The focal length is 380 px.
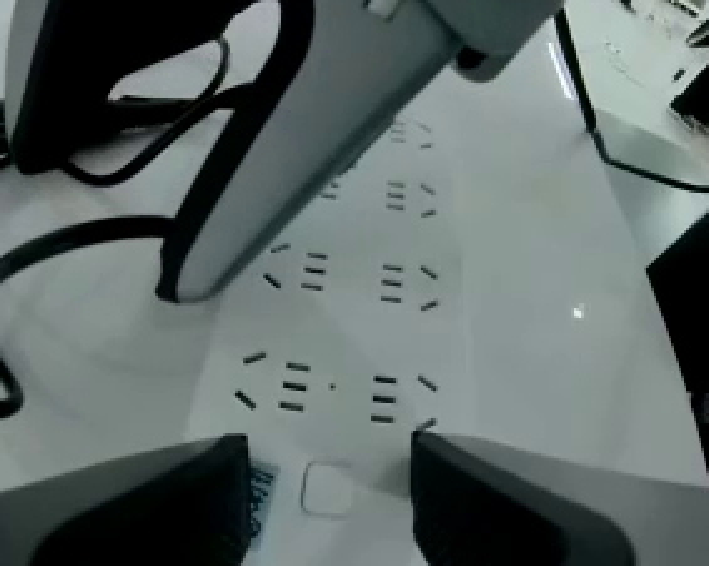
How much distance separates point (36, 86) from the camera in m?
0.07

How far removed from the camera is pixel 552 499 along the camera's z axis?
0.06 meters

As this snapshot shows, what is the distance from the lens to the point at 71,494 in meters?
0.05

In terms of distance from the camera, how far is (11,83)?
67mm
